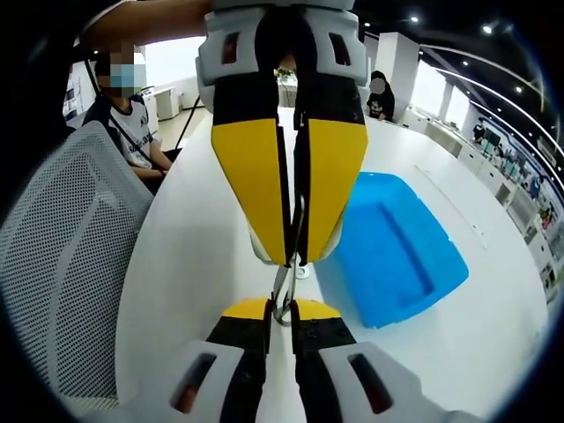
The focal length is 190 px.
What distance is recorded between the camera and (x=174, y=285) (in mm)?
143

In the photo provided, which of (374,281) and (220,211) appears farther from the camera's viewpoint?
(220,211)

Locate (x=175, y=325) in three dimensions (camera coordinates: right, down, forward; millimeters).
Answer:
(-90, 92, 116)

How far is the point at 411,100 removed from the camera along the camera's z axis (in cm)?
306.2

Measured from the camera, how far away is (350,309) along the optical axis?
14.3 cm

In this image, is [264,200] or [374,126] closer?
[264,200]

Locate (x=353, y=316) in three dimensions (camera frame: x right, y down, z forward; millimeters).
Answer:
(61, 89, 138)

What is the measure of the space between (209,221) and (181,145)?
2.403 meters

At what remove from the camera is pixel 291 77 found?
238.9 cm

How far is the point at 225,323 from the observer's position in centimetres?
7.2

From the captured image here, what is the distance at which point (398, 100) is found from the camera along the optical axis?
1.666m

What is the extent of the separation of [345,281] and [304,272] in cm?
4.2

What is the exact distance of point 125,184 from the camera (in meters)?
0.183

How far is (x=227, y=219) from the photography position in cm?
21.0

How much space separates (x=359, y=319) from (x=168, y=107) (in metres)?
4.388

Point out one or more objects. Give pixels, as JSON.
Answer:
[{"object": "tweezers", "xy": [293, 275]}]

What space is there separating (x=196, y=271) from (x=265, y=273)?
0.219 feet

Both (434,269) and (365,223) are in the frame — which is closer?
(434,269)
